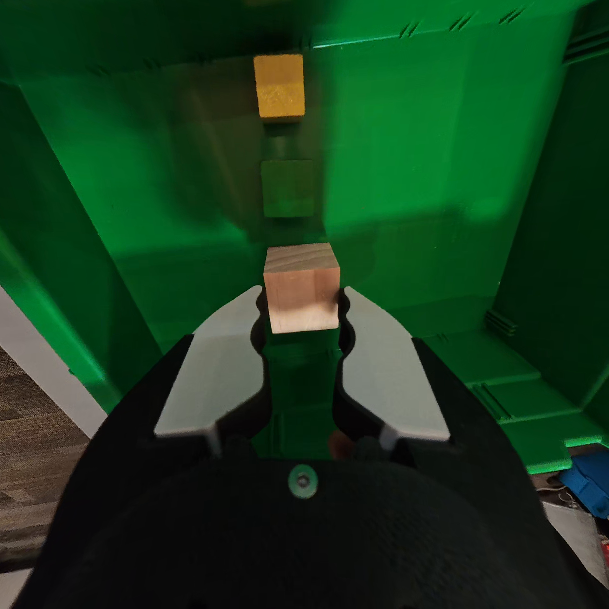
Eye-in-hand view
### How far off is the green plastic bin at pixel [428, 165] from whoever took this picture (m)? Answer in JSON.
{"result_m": 0.146}

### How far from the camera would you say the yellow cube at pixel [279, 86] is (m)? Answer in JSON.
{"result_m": 0.107}

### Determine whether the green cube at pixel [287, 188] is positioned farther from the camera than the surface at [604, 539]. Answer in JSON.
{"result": false}

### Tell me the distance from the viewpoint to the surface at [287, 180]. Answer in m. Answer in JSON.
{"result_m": 0.120}

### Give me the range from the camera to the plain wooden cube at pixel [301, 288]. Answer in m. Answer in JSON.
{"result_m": 0.131}

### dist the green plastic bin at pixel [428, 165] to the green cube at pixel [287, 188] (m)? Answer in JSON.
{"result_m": 0.086}

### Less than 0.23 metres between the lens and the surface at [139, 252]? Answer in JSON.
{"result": true}

